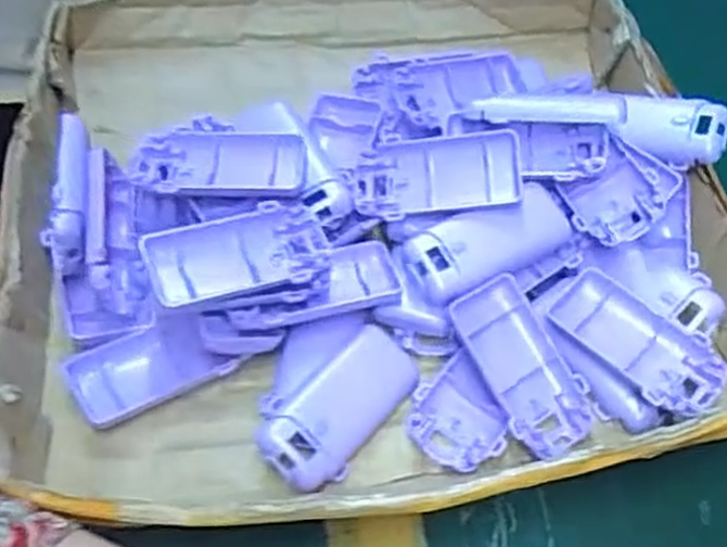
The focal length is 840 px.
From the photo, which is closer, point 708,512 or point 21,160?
point 708,512

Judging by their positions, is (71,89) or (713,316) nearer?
(713,316)

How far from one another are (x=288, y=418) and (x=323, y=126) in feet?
0.659

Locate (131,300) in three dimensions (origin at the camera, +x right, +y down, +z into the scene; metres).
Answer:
(-0.128, 0.015, 0.467)

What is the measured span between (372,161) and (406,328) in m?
0.101

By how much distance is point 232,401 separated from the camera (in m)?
0.456

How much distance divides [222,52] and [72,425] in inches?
11.89

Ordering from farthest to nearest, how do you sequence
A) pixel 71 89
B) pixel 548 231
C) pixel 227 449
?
1. pixel 71 89
2. pixel 548 231
3. pixel 227 449

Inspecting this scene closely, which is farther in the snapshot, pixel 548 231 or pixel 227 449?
pixel 548 231

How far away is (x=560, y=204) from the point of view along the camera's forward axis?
1.598 ft

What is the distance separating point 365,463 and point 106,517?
12.7 cm

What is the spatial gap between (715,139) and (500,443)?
0.235 metres

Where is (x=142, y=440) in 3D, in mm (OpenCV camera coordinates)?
(-112, 85, 432)

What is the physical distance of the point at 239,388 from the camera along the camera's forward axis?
460mm

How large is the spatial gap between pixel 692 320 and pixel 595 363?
0.206 feet

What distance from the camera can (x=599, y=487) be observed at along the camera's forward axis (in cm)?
44.2

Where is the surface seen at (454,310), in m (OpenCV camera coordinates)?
(0.047, 0.020, 0.435)

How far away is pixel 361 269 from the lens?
471mm

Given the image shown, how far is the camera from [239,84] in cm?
60.8

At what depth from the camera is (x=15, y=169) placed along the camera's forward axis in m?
0.472

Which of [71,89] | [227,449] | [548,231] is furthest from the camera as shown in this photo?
[71,89]

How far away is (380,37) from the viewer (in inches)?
24.86

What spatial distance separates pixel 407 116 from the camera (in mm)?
516
